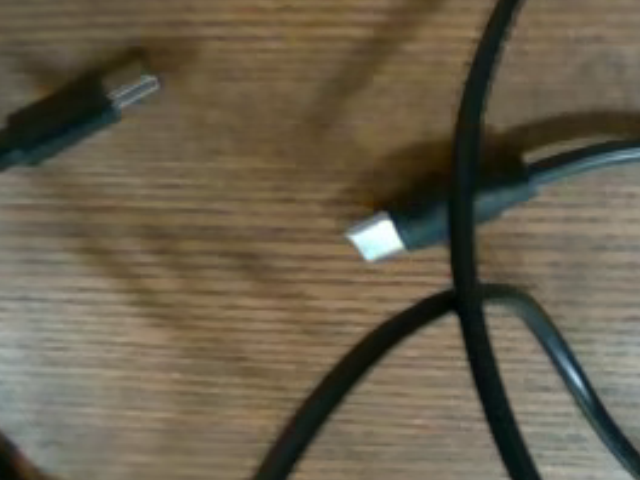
**Question:** Depth reading at the spot at (x=333, y=69)? Use a full sentence.
**Answer:** Along the camera's viewing axis, the spot at (x=333, y=69) is 0.122 meters out.

**Question:** Looking at this photo, what's the depth of the spot at (x=105, y=120)? Use a full sentence.
**Answer:** In camera coordinates, the spot at (x=105, y=120) has a depth of 0.125 meters.

**Question:** Give the depth of the spot at (x=391, y=153) relative to the camera. Use a full sentence.
**Answer:** The spot at (x=391, y=153) appears at a camera distance of 0.125 meters.

**Question:** Checking: how far is the spot at (x=76, y=180) from my camera right now? Use a full sentence.
**Answer:** The z-distance from the camera to the spot at (x=76, y=180) is 0.132 meters.

